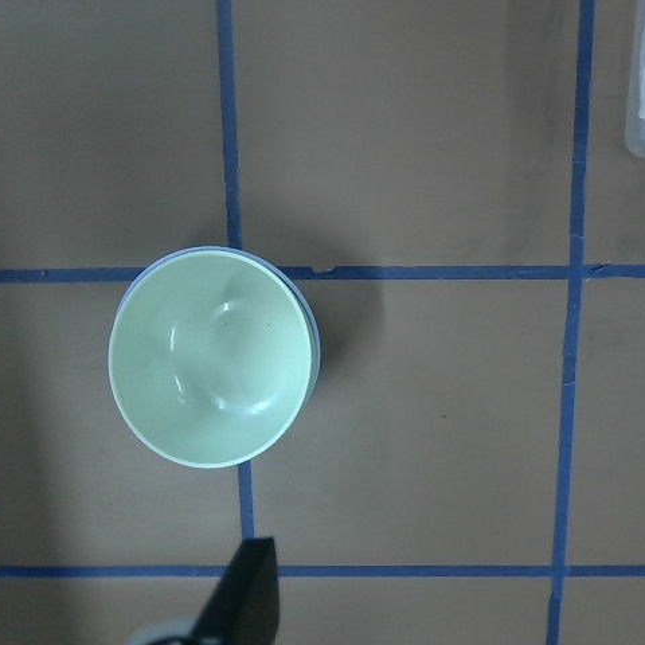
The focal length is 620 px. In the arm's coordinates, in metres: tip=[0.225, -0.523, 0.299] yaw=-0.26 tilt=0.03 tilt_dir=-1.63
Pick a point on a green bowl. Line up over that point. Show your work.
Green bowl: pixel (215, 350)
Spot straight below the gripper: (434, 350)
Offset right in the picture ≈ -0.157 m
Offset up in the picture ≈ 0.005 m
Picture right, in the arm's axes = (cos(yaw), sin(yaw)) = (cos(-0.26), sin(-0.26)) = (0.966, -0.257)
Picture up, in the arm's axes = (-sin(yaw), cos(yaw)) = (0.257, 0.966)
Move = offset right * picture right + offset up * picture up = -0.157 * (0.966, -0.257) + 0.005 * (0.257, 0.966) = (-0.150, 0.045) m
New position = tip + move = (0.225, -0.523) + (-0.150, 0.045) = (0.075, -0.478) m
Length of the move = sqrt((-0.150)^2 + 0.045^2) = 0.157 m
Lined up already (within 0.02 m)? 0.157 >= 0.02, so no
